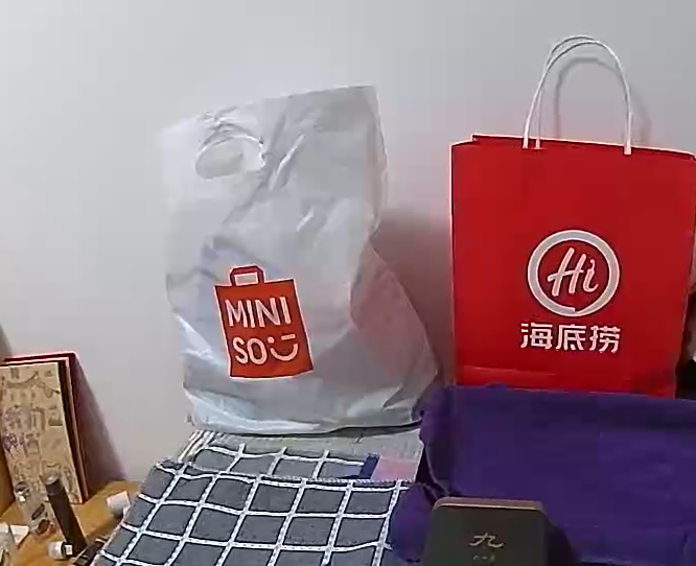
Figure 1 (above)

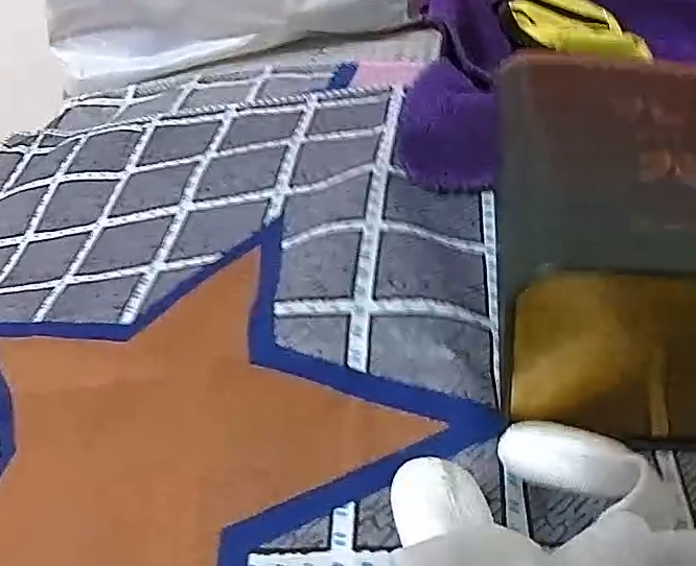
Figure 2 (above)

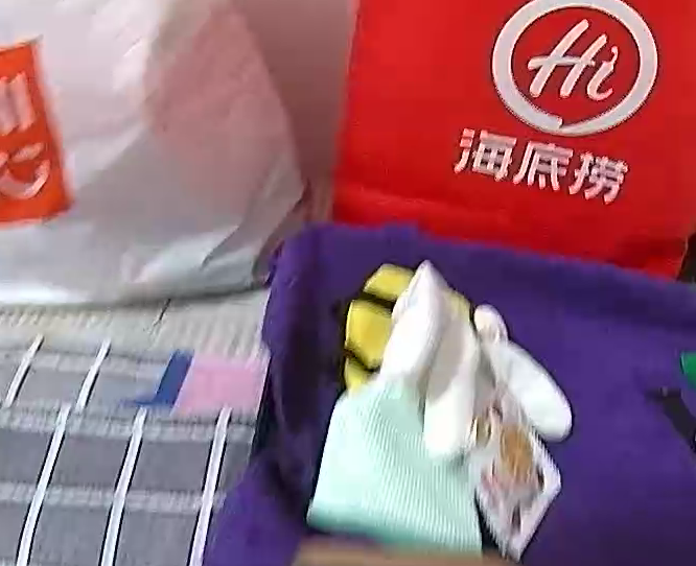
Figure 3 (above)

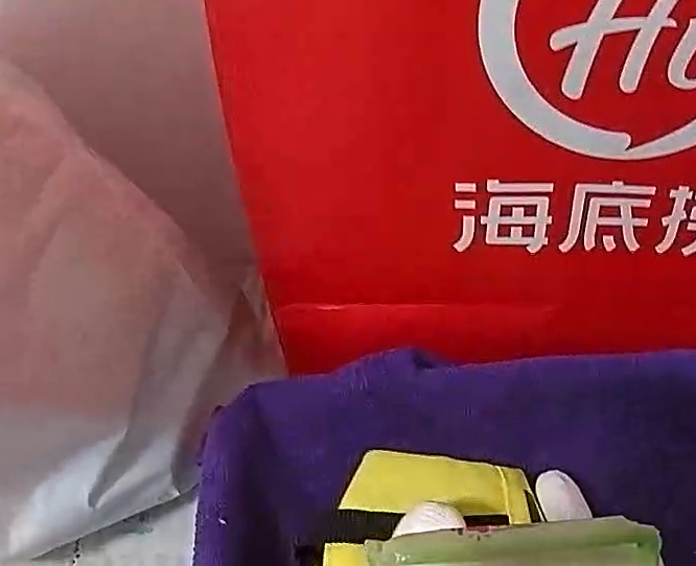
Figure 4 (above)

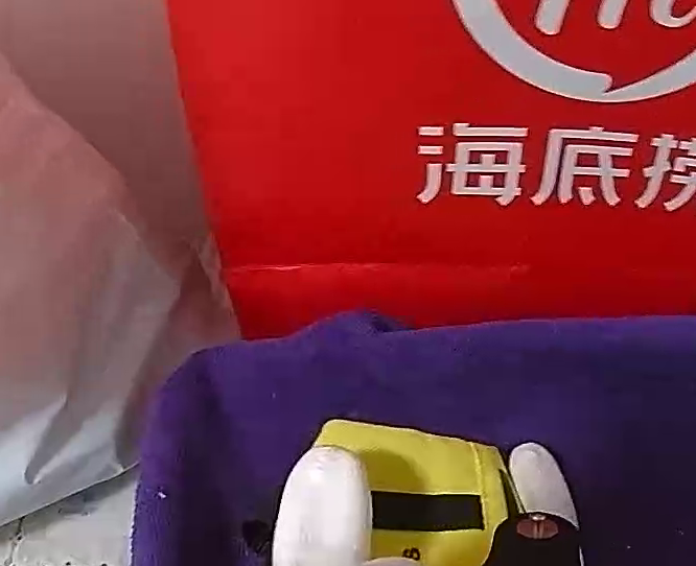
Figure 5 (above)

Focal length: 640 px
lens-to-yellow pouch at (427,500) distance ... 17 cm.
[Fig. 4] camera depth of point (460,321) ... 23 cm.
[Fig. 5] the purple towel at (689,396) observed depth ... 20 cm.
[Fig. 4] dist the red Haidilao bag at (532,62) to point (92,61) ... 20 cm.
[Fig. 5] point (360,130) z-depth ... 18 cm.
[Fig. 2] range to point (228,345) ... 20 cm.
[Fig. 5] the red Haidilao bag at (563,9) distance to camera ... 15 cm.
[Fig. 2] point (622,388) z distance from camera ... 14 cm.
